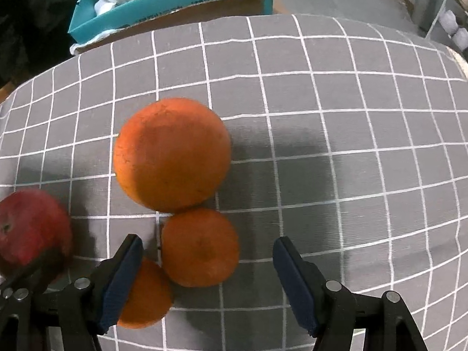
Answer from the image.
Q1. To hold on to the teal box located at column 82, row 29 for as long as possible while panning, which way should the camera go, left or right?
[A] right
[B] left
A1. B

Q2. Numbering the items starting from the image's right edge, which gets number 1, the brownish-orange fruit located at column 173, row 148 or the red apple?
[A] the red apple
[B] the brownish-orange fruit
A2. B

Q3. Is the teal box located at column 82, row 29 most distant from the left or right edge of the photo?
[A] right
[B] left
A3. A

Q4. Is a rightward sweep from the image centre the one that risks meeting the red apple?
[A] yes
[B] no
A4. B

